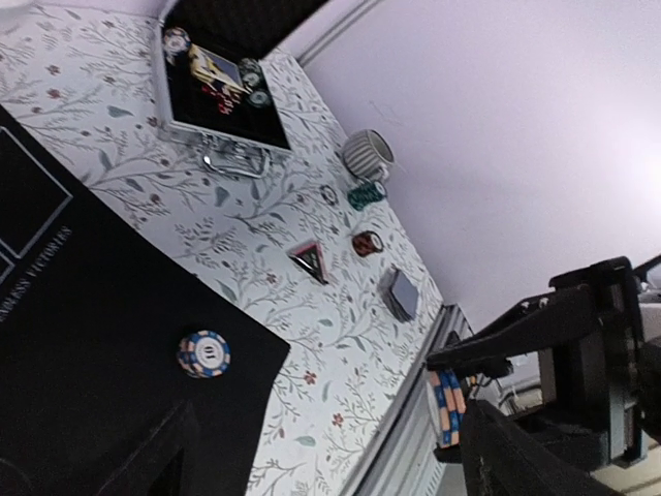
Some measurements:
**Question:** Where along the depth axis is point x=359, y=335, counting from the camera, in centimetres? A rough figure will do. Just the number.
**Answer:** 48

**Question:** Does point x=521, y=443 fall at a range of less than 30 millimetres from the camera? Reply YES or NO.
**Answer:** NO

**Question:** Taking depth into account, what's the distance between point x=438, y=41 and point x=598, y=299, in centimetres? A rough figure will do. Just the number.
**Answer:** 73

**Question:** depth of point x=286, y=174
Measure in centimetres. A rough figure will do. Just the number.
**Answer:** 53

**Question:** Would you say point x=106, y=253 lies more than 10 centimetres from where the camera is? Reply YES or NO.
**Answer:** YES

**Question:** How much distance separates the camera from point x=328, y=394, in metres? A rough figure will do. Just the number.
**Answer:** 0.39

